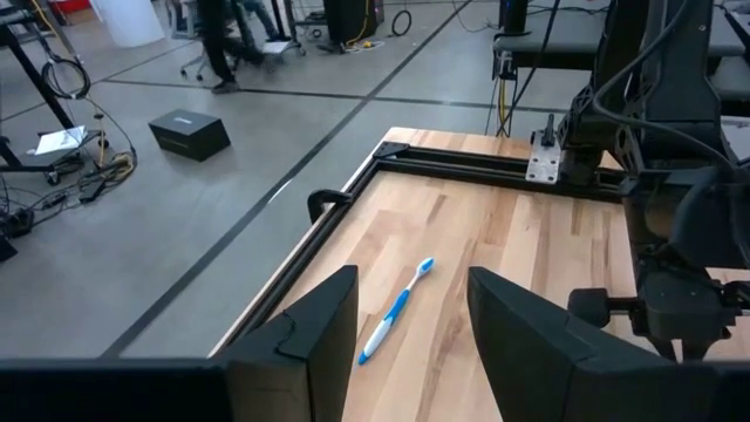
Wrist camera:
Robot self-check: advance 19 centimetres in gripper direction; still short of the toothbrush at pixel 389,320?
Yes.
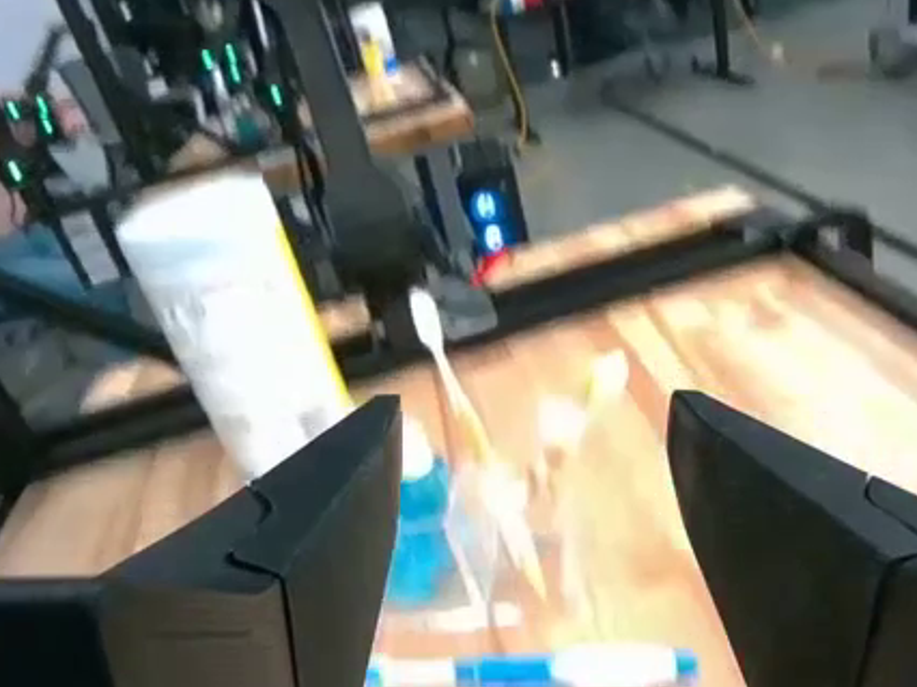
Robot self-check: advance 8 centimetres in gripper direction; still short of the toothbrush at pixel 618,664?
Yes.
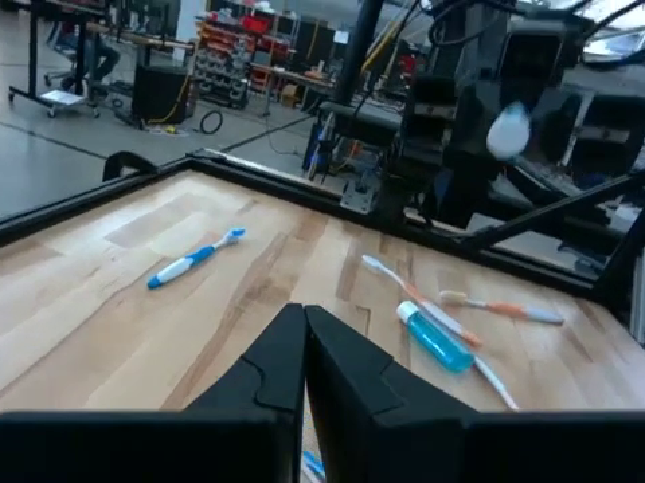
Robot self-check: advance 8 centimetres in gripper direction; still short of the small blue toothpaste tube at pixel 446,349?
Yes.
